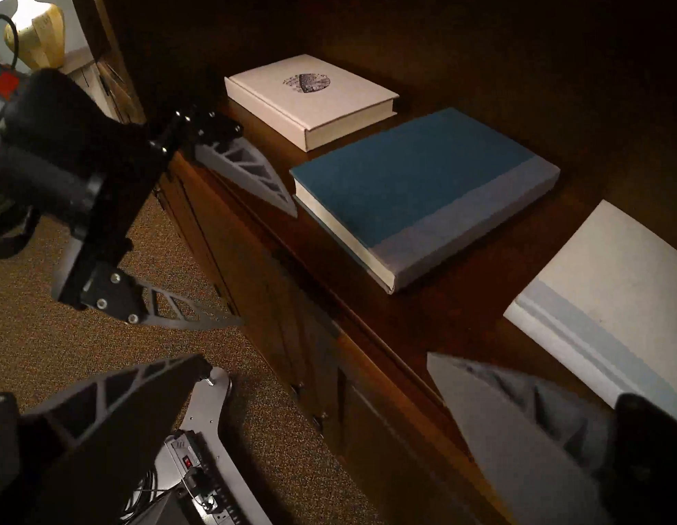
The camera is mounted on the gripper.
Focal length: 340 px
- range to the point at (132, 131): 16.7 cm
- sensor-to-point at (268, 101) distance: 44.7 cm
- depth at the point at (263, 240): 33.3 cm
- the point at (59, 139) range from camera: 11.9 cm
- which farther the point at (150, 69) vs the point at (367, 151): the point at (150, 69)
